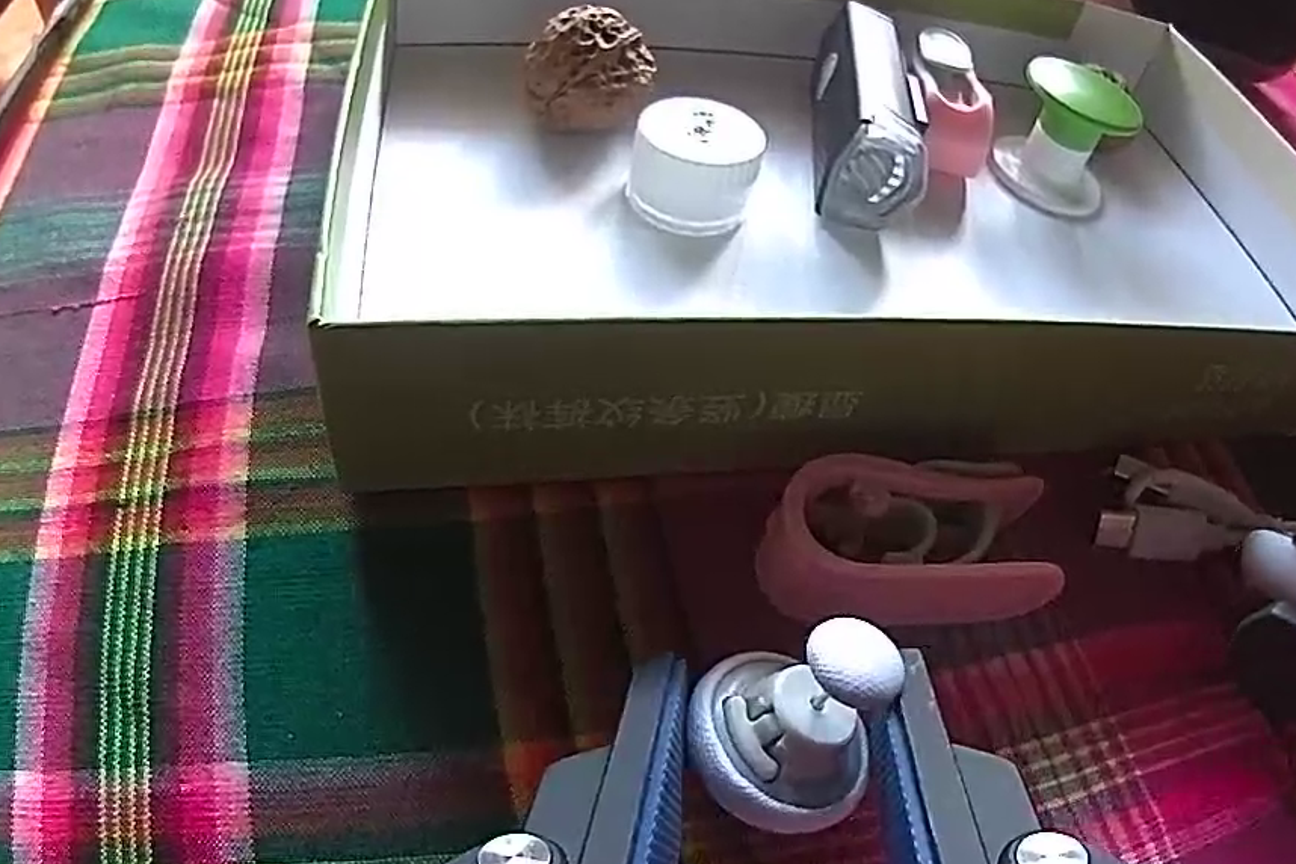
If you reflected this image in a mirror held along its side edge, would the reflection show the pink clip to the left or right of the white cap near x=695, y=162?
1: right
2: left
2
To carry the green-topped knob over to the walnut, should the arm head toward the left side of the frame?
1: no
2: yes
2
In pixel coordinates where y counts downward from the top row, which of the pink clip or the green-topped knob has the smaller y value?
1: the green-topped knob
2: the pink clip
1
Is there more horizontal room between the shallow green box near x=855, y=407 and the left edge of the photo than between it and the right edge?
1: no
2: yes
2
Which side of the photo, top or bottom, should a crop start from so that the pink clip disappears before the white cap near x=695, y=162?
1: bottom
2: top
1
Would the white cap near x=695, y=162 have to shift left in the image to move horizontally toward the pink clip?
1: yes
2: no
2
